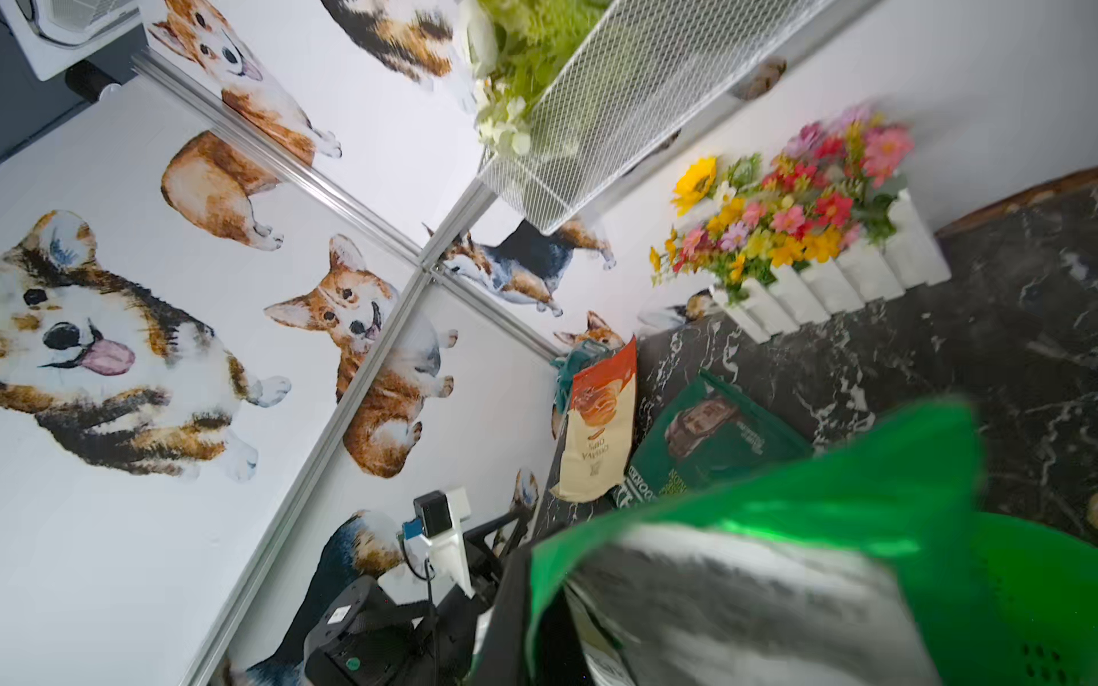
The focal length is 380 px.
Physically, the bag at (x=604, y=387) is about 29.0 centimeters in length.
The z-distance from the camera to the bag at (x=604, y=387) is 79.3 centimeters.
